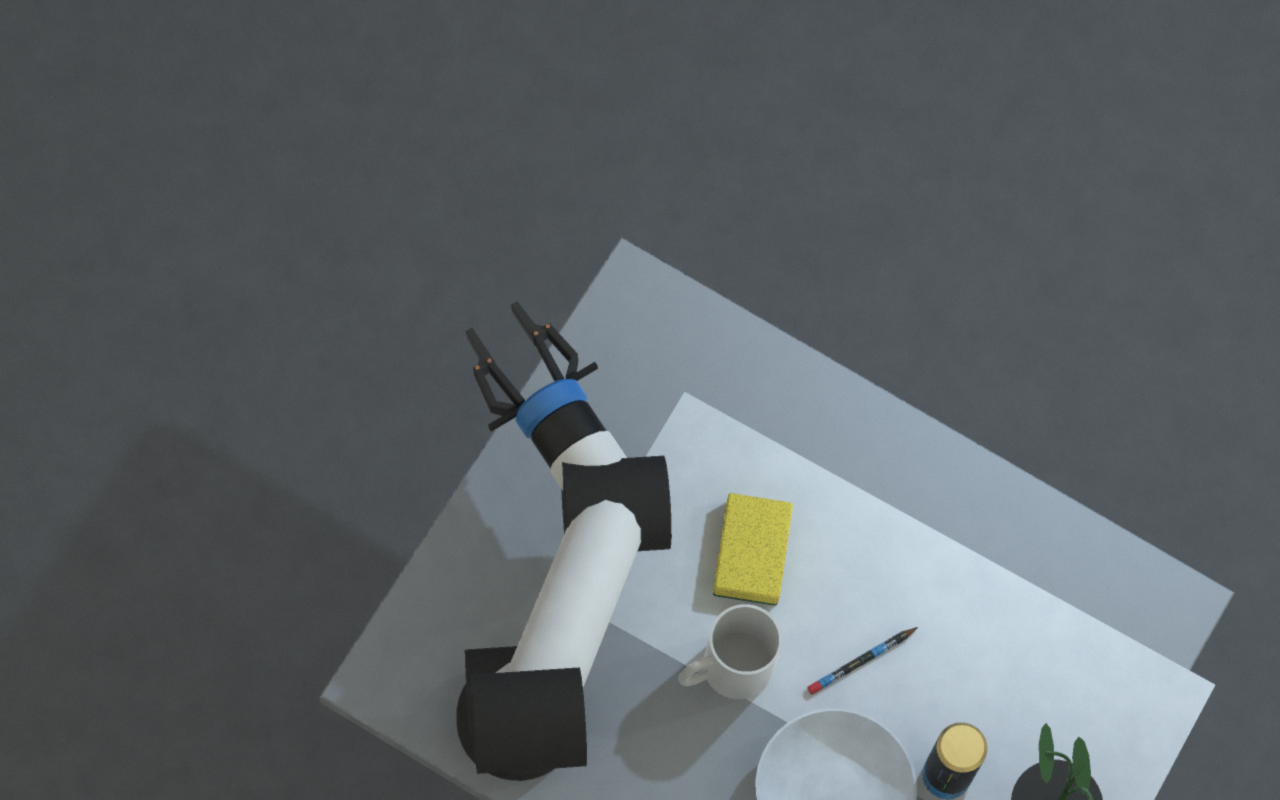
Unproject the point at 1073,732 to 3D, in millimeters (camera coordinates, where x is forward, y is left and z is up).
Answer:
(4043, -466, -358)

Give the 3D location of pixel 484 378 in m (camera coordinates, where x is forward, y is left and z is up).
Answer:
(3.994, 0.165, 0.023)

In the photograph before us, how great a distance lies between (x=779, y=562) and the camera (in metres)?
4.06

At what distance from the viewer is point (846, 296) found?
16.091ft

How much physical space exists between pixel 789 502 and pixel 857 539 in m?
0.09

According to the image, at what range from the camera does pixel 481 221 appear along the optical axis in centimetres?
491.4

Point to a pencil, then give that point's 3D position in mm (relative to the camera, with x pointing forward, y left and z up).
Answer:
(860, 661), at (4047, -237, -282)

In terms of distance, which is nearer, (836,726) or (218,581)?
(836,726)

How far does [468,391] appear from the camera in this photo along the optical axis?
15.867 feet

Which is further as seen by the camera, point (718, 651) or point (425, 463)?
point (425, 463)

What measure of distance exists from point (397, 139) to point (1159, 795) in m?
1.30

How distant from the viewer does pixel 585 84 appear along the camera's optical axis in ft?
16.35

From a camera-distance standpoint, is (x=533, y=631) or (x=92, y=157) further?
(x=92, y=157)

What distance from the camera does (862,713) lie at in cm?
399.3

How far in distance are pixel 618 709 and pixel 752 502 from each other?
269mm

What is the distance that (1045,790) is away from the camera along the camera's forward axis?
3930mm

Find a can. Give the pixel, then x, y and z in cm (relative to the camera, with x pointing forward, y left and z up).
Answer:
(954, 760), at (388.8, -32.5, -37.3)

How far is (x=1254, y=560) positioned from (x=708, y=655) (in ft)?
3.66

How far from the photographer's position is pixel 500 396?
483.6 centimetres
